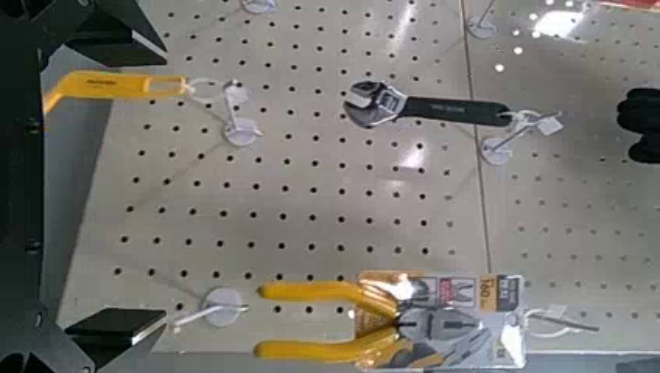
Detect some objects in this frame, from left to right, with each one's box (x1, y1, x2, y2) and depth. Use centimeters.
1. yellow tool: [44, 70, 185, 113], 26.0 cm
2. metal pegboard hook: [171, 288, 249, 333], 29.9 cm
3. metal pegboard hook: [223, 79, 263, 148], 34.9 cm
4. yellow tool: [255, 281, 479, 364], 23.2 cm
5. black tool handle: [398, 96, 511, 127], 28.8 cm
6. metal pegboard hook: [467, 0, 498, 39], 43.0 cm
7. metal pegboard hook: [481, 110, 563, 166], 38.1 cm

